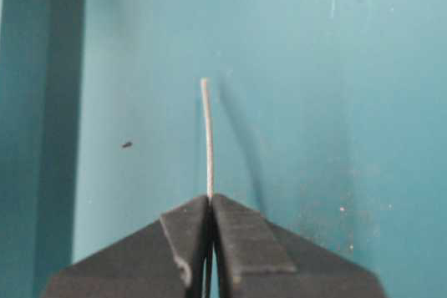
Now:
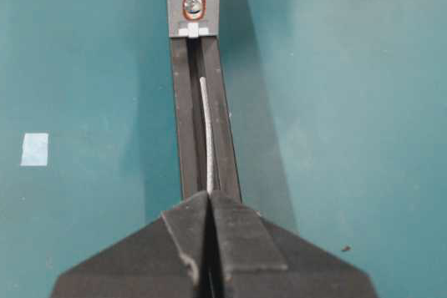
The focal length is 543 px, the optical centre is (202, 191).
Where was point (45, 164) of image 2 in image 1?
out of view
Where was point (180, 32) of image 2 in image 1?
out of view
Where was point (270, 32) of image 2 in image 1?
out of view
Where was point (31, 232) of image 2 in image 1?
out of view
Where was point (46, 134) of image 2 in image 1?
out of view
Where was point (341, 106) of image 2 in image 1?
out of view
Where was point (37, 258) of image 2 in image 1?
out of view
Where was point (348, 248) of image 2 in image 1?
[130, 144]
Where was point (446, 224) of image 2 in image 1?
[249, 119]
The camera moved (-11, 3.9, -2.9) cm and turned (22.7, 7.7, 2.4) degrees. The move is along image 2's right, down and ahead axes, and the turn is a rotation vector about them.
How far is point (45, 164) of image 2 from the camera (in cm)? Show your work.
Same point in image 1: out of view, so can't triangulate
Depth by eye ≈ 23.0 cm
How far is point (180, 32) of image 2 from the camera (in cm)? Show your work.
Same point in image 1: out of view, so can't triangulate
Depth by eye ≈ 22.0 cm
